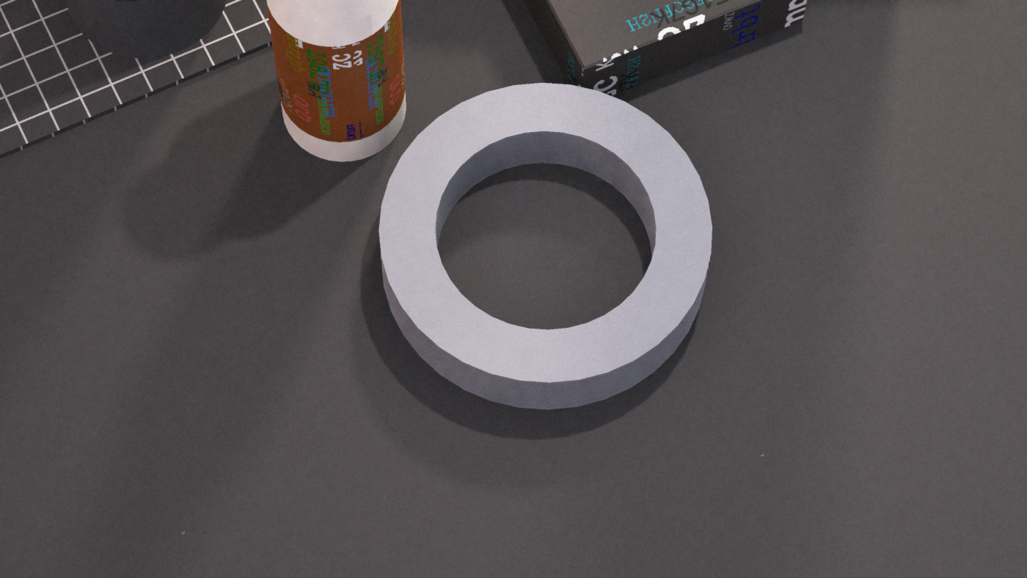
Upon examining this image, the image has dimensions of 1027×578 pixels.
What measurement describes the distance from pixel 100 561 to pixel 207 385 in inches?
2.82

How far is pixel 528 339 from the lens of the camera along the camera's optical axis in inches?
34.70

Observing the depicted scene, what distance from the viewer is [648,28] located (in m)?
0.927

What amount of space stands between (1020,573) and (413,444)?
0.209 meters

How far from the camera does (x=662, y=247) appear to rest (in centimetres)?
89.6

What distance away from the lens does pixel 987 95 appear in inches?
37.41

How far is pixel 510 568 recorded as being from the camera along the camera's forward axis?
2.863 feet

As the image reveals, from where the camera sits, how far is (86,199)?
3.046 feet

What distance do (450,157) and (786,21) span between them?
0.460 feet

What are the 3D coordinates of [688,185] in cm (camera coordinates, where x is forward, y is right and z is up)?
(90.7, 6.1, 3.6)

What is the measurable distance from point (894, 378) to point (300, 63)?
0.231 m

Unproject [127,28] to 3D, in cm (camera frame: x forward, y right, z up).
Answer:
(93.1, -13.7, 9.3)

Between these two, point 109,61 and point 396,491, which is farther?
point 109,61

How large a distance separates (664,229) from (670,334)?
38mm

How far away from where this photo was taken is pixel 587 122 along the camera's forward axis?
0.916 meters

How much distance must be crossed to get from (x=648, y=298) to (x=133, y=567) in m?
0.195

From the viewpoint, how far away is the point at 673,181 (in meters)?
0.907

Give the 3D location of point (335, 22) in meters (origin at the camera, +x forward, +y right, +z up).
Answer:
(0.849, -0.058, 0.087)

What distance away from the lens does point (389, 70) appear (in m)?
0.895
